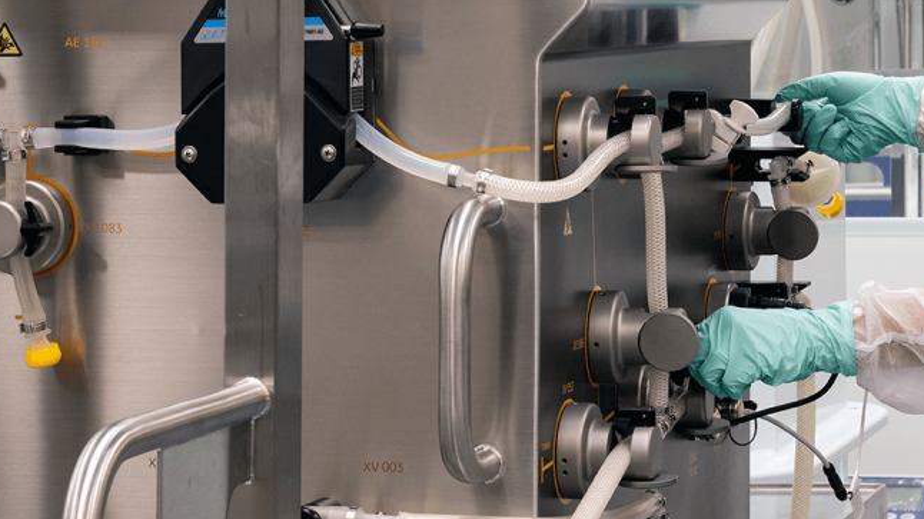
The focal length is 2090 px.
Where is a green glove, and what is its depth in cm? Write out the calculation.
Pixel: (773, 348)
Opposite edges: (691, 362), (856, 335)
Size in the image = √((856 - 691)² + (362 - 335)²) = 167 px
Real size ≈ 16.7 cm
Distance from the camera = focal length × real size / size in the image = 2090 × 16.7 / 167 = 209.0 cm
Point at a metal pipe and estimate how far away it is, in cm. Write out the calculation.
Pixel: (462, 342)
Opposite edges: (462, 481), (465, 202)
Size in the image = √((465 - 462)² + (481 - 202)²) = 279 px
Real size ≈ 23.0 cm
Distance from the camera = focal length × real size / size in the image = 2090 × 23.0 / 279 = 172.3 cm
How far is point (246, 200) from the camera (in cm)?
164.4
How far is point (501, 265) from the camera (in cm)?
179.9
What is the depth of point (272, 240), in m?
1.639
